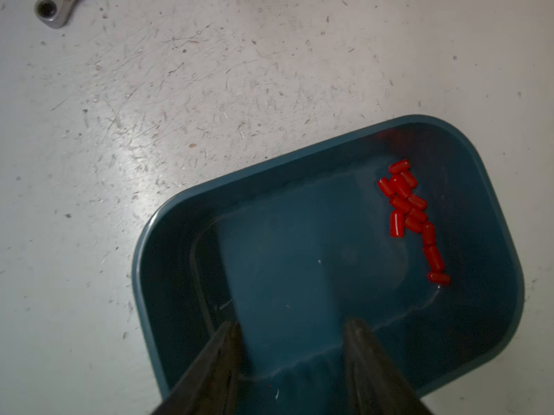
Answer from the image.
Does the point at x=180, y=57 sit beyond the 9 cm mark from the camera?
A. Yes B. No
A.

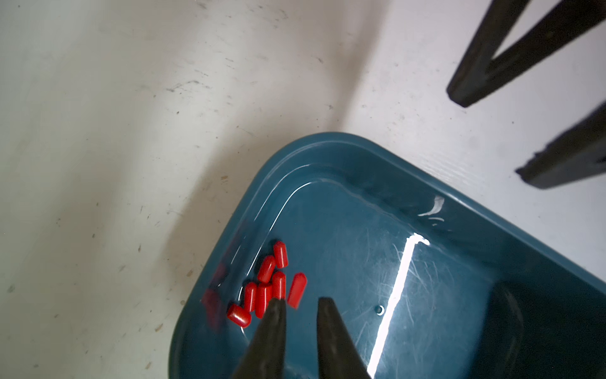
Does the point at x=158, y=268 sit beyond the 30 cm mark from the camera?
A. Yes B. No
B.

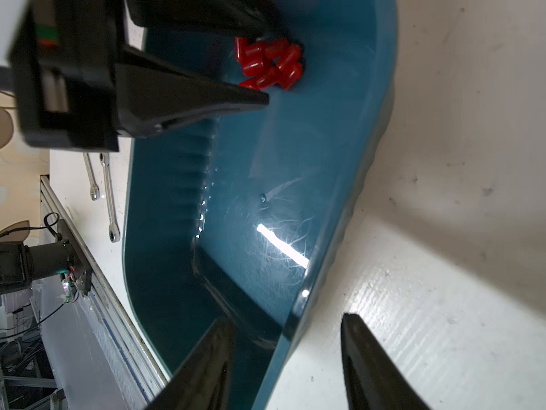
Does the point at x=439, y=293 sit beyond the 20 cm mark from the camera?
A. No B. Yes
A.

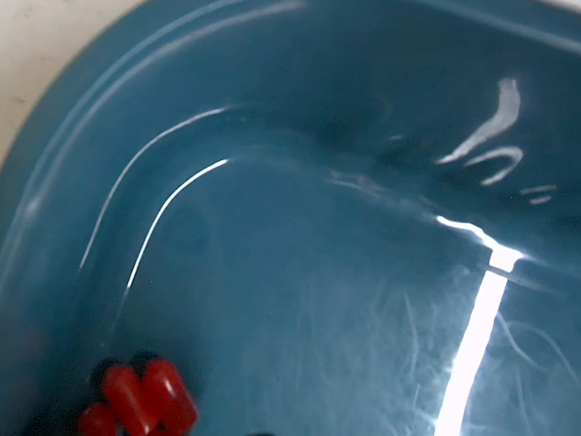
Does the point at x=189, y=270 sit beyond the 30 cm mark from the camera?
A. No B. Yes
A.

